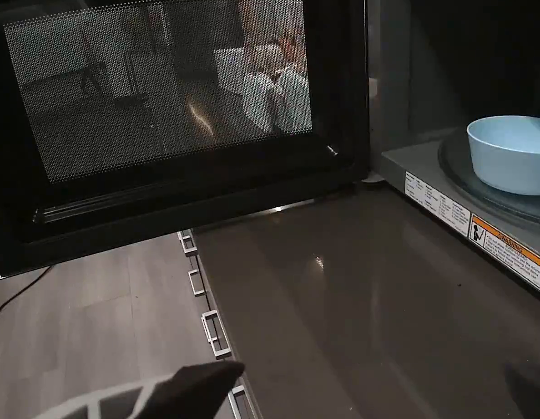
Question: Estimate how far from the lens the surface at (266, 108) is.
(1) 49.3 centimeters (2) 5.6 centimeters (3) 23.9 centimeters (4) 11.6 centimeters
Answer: 1

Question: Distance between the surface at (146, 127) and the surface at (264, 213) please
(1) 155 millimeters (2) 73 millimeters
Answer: 1

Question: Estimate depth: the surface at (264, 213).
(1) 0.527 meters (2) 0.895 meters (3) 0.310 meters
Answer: 1

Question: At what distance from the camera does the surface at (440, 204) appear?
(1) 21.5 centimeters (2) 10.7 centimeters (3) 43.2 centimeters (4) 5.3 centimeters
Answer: 3

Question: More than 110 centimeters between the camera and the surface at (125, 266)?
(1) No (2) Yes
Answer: 2

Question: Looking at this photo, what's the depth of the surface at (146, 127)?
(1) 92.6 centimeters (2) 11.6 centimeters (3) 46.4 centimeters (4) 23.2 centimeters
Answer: 3

